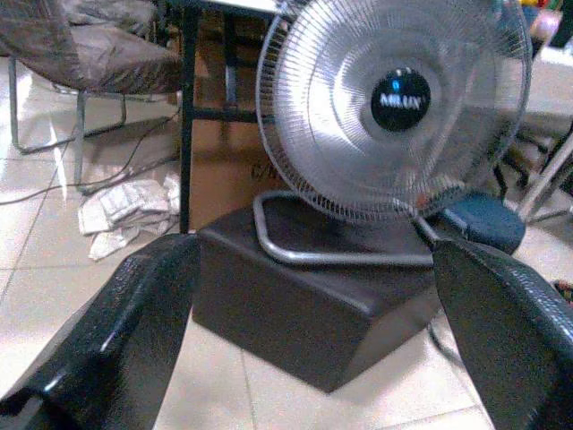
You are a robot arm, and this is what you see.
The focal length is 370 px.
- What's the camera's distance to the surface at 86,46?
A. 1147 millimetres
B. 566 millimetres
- A.
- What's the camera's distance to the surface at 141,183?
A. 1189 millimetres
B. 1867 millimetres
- A.
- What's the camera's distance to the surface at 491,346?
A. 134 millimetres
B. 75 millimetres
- B.
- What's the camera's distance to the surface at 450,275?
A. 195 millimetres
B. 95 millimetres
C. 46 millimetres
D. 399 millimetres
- B.
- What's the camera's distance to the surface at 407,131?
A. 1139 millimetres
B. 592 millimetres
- B.
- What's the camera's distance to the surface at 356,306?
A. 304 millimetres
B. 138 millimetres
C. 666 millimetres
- C.
